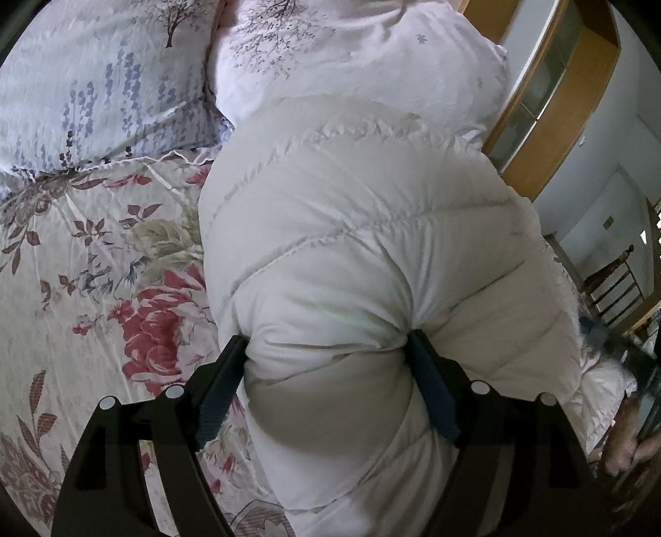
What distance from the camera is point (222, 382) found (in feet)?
0.27

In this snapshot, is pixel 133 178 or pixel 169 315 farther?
pixel 133 178

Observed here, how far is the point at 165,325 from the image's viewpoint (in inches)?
5.36

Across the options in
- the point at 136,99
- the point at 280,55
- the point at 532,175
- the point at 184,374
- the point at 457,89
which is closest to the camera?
the point at 184,374

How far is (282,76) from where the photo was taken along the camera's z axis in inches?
8.57

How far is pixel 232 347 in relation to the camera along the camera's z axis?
99mm

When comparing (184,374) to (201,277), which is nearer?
(184,374)

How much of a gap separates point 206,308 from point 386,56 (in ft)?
1.10

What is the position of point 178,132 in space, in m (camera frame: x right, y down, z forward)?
(-0.167, -0.150, 0.220)

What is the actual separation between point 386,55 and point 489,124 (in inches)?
11.92

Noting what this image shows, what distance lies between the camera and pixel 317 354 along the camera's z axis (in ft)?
0.29

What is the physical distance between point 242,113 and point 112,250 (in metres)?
0.19

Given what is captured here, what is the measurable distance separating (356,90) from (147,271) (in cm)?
28.5

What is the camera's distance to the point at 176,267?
0.532ft

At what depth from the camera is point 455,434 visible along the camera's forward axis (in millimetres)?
61

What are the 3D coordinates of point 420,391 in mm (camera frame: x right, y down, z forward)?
(36, 49, 90)

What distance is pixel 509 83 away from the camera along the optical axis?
45.2cm

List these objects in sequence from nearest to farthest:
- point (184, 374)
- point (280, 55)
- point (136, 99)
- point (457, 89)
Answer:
point (184, 374) < point (136, 99) < point (280, 55) < point (457, 89)

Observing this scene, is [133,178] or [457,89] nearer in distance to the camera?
[133,178]

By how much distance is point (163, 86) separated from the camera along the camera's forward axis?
0.17 m

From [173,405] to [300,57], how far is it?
0.31m

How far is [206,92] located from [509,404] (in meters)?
0.36

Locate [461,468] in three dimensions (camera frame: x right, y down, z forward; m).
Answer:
(0.032, 0.048, 0.042)
